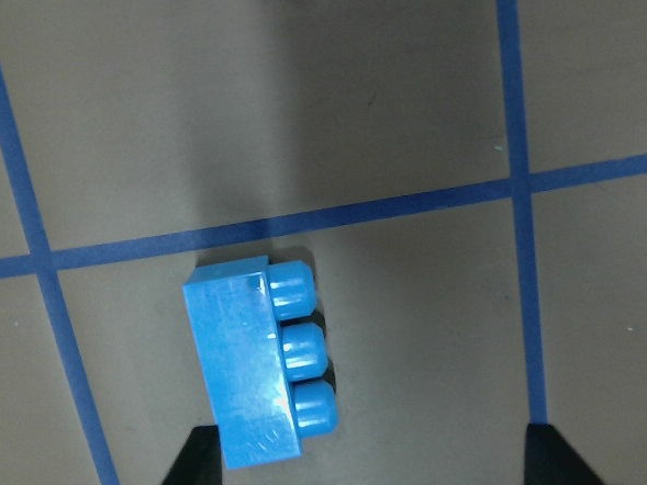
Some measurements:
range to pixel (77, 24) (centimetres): 22.6
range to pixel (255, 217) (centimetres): 24.7
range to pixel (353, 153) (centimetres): 24.3
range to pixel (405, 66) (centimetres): 23.6
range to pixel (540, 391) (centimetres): 27.4
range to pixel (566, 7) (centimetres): 23.3
